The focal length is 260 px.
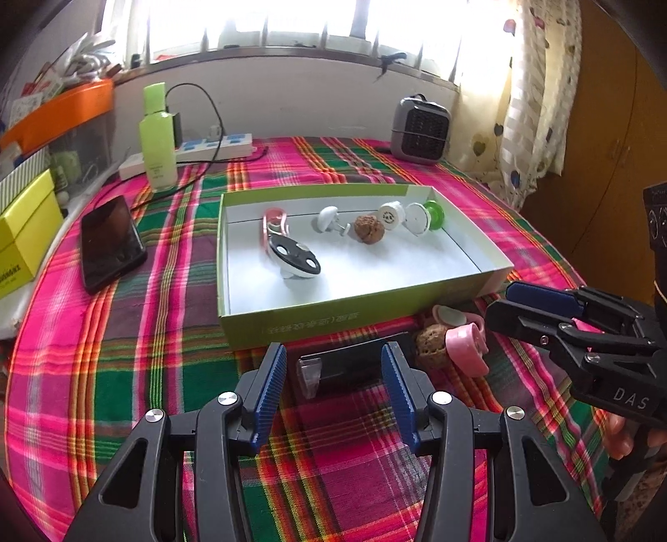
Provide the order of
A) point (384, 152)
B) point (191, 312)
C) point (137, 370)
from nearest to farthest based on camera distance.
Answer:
point (137, 370) → point (191, 312) → point (384, 152)

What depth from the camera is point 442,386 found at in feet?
0.490

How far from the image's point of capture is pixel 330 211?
0.229m

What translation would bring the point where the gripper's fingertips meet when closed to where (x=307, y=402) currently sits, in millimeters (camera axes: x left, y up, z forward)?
(15, -33, 5)

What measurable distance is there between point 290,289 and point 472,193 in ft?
1.310

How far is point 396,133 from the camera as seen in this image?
42.4 cm

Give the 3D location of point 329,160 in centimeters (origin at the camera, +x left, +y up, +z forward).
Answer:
(0.6, 21.0, 40.3)

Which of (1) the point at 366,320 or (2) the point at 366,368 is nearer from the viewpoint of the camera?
(2) the point at 366,368

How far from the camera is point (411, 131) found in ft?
1.347

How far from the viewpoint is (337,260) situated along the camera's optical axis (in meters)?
0.220

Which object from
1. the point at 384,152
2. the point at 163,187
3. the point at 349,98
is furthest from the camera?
the point at 349,98

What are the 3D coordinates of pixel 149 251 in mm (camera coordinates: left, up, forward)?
(178, 31, 200)

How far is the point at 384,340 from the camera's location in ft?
0.458

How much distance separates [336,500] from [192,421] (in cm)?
8.6

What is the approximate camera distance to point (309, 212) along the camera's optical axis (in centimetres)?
26.1

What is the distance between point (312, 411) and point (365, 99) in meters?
0.694

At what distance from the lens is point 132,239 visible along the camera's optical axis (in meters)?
0.197

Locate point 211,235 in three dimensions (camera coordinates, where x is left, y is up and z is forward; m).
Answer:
(0.116, 0.045, 0.223)

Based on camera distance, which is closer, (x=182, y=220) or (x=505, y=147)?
(x=182, y=220)

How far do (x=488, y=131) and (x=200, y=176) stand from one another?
0.780 metres

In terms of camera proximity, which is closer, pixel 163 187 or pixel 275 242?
pixel 275 242

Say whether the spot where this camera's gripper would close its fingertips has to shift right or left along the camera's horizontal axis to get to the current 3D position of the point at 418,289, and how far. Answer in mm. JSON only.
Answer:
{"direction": "right", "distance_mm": 56}

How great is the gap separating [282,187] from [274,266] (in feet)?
0.272

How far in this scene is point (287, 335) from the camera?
0.153m

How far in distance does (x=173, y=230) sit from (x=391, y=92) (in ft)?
2.114

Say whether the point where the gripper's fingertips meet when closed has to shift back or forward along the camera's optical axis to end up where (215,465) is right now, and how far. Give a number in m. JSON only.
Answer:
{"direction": "back", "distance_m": 0.083}

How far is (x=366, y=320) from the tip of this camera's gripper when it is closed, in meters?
0.045
